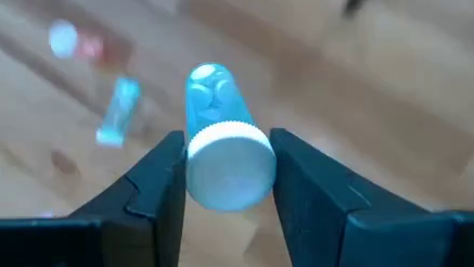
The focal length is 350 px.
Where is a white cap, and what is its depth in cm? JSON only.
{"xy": [231, 159], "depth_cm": 9.2}
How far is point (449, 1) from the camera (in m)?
0.297
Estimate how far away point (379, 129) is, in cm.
30.5
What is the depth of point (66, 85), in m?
0.377
